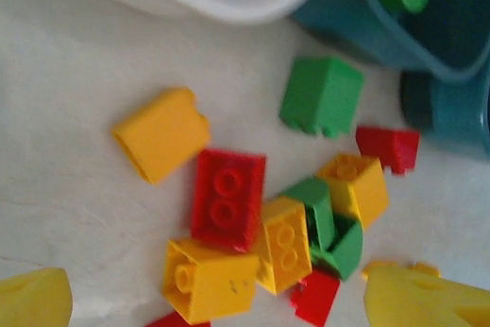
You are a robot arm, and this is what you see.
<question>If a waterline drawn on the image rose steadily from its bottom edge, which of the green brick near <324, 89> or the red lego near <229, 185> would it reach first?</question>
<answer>the red lego</answer>
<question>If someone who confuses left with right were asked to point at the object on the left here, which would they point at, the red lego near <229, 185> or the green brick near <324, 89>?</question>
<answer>the green brick</answer>
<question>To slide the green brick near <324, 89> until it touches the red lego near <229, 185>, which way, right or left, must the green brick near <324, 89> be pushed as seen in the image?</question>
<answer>left</answer>
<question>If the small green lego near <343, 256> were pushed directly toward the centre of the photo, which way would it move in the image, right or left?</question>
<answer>left</answer>
